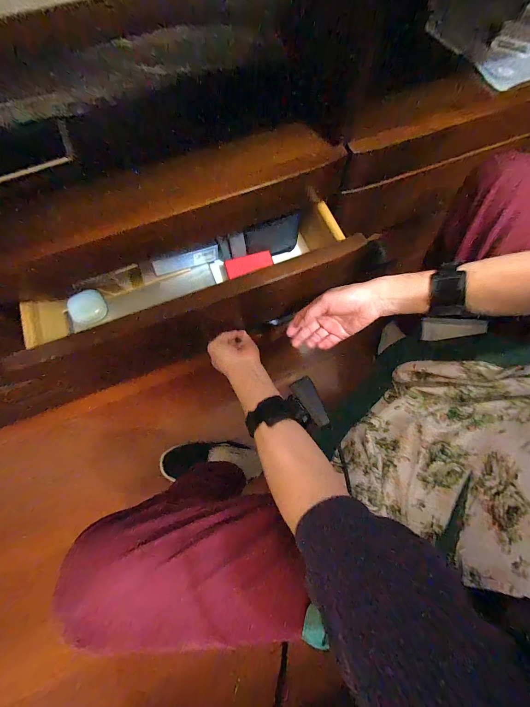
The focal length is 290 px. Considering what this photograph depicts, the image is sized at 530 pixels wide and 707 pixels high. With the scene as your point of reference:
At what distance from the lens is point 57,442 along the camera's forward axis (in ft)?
2.177

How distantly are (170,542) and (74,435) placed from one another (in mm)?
547

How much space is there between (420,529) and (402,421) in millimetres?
127

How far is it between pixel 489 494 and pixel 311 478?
144 mm

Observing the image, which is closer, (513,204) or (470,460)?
(470,460)

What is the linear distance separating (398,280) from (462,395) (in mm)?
162

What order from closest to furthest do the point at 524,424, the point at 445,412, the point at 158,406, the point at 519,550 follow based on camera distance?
1. the point at 519,550
2. the point at 524,424
3. the point at 445,412
4. the point at 158,406

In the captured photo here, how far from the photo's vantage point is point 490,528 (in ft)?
0.670

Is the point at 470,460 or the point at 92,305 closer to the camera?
the point at 470,460

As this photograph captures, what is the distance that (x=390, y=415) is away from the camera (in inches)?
15.25

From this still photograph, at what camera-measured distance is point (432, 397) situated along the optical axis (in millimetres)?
387

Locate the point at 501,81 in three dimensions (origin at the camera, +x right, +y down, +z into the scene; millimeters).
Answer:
(354, -407, 427)

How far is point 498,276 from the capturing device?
0.314m

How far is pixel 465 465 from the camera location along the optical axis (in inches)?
11.76

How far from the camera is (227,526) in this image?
29.5 centimetres

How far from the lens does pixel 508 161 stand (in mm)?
384

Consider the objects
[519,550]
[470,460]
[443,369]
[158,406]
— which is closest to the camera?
[519,550]

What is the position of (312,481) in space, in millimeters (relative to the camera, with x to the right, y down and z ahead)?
(47, 128, 284)

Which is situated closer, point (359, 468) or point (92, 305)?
point (359, 468)

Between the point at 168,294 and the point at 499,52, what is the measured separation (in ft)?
2.115

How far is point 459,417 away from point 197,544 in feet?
1.049

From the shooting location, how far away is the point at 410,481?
1.072 ft

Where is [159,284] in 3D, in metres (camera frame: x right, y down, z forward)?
(-0.185, -0.122, 0.501)
